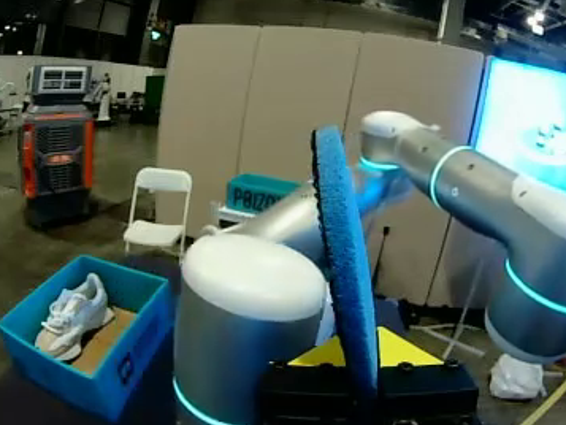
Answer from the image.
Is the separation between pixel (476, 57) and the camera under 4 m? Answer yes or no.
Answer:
yes
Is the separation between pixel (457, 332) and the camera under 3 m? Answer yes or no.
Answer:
yes
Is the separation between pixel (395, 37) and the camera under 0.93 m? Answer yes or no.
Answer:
no
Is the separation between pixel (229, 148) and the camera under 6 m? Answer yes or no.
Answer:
yes
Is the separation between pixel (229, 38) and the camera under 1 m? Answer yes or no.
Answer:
no
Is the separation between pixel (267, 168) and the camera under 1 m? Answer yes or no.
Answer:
no
